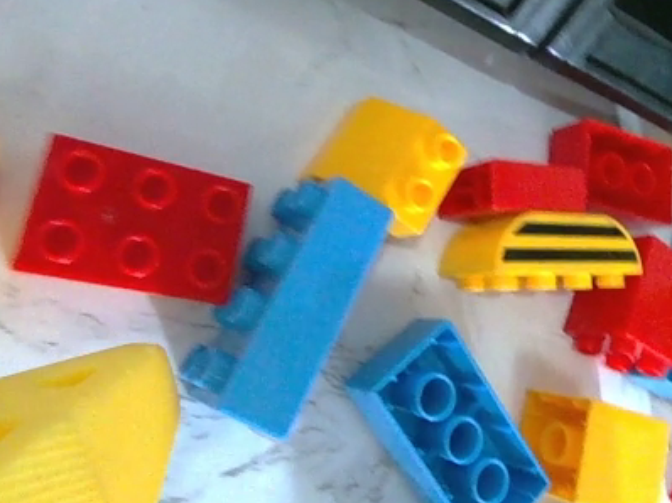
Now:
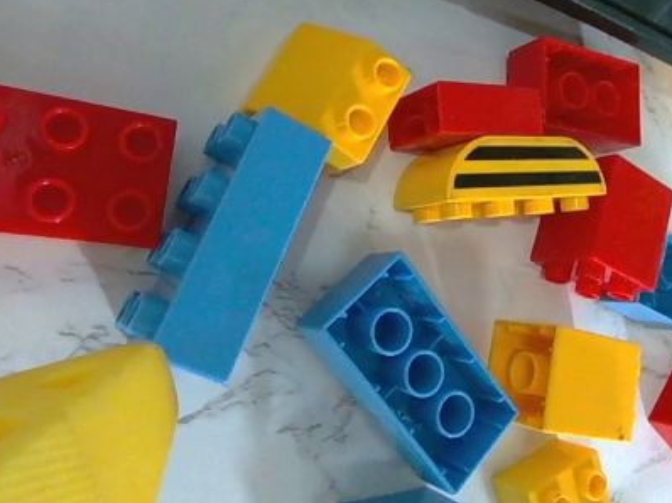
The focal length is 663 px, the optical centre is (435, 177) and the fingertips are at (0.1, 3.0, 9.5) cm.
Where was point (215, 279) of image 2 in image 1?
[281, 337]
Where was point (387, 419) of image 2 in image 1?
[426, 483]
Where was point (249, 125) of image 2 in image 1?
[318, 193]
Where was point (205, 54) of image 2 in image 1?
[276, 122]
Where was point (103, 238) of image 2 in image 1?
[183, 294]
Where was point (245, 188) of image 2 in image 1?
[314, 252]
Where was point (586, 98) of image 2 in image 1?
[624, 179]
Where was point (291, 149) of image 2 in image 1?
[356, 217]
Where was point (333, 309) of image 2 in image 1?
[382, 372]
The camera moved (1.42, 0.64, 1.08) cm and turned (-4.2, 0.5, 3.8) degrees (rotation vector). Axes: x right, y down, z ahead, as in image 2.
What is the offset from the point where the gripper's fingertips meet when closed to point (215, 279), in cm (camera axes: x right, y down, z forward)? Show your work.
Same point in image 1: (281, 337)
Lens distortion: small
Corrected for the turn = (281, 337) rotated by (4.2, -0.5, -3.8) degrees = (287, 297)
Shift in x = 287 - 215 = 72 px
Pixels from centre = 287 - 435 = -148 px
Depth = (focal length · move right - pixels from centre · move ahead) / shift = (663 · 1.42 - (-148) · 1.08) / 72 = (941.46 - (-159.84)) / 72 = 1101.3 / 72 = 15.3 cm
Right of the camera = (x - centre x) · depth / focal length = (215 - 435) · 15.3 / 663 = -5.1 cm
Down from the camera = (y - centre y) · depth / focal length = (279 - 177) · 15.3 / 663 = 2.4 cm
From the fingertips = (right, down, depth) - fingertips = (-5.1, 2.4, 15.3) - (0.1, 3.0, 9.5) = (-5.2, -0.6, 5.8) cm
Between the fingers? no
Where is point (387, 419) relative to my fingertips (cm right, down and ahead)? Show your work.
Same point in image 1: (426, 483)
Lens distortion: small
Corrected for the turn = (426, 483) rotated by (4.2, -0.5, -3.8) degrees = (439, 426)
Shift in x = 439 - 387 = 52 px
Pixels from centre = 439 - 435 = 4 px
Depth = (focal length · move right - pixels from centre · move ahead) / shift = (663 · 1.42 - 4 · 1.08) / 52 = (941.46 - 4.32) / 52 = 937.14 / 52 = 18.0 cm
Right of the camera = (x - centre x) · depth / focal length = (387 - 435) · 18.0 / 663 = -1.3 cm
Down from the camera = (y - centre y) · depth / focal length = (419 - 177) · 18.0 / 663 = 6.6 cm
From the fingertips = (right, down, depth) - fingertips = (-1.3, 6.6, 18.0) - (0.1, 3.0, 9.5) = (-1.4, 3.6, 8.5) cm
Between the fingers? no
